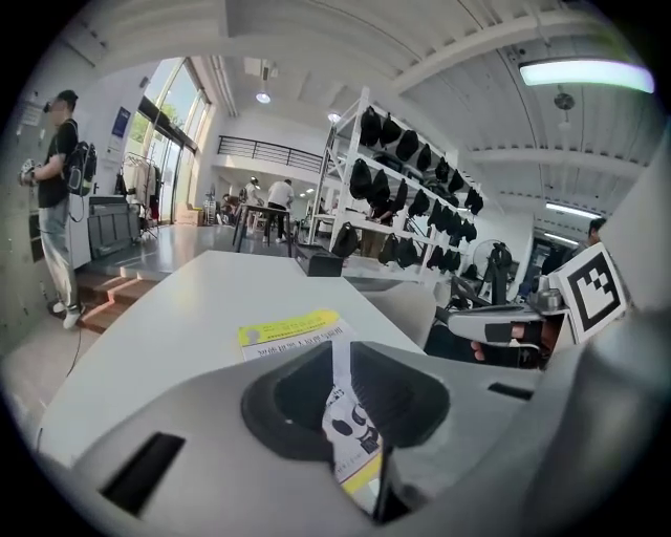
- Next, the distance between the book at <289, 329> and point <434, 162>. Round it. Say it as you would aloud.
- one hundred seventy-six centimetres
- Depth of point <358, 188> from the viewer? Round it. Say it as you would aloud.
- eighty-nine centimetres
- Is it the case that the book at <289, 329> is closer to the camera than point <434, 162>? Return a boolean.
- true
